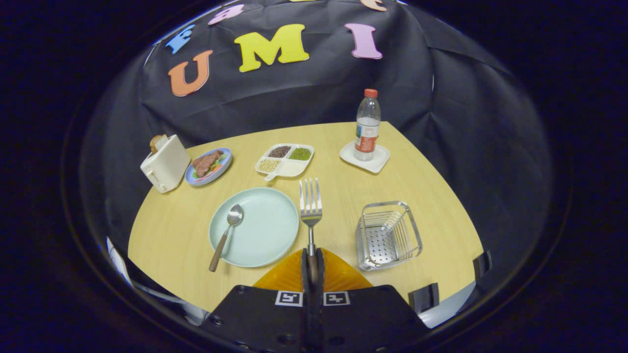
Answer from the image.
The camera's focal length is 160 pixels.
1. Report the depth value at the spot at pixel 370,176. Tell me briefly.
Depth: 40.1 centimeters.
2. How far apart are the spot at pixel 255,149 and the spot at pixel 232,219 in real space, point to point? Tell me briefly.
It comes to 34.9 centimeters.
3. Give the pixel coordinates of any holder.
389,235
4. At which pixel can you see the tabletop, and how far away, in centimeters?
422,186, 34.9 centimeters
